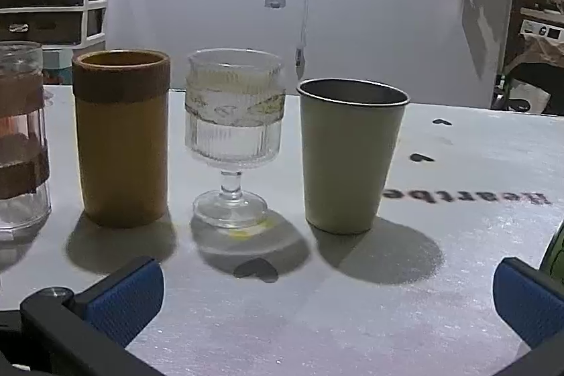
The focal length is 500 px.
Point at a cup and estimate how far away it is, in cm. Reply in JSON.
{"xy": [349, 119], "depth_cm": 33.6}
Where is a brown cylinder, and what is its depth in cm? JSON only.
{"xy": [122, 89], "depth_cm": 31.2}
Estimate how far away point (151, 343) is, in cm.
23.6
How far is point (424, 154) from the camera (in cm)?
57.0
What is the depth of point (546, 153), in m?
0.614
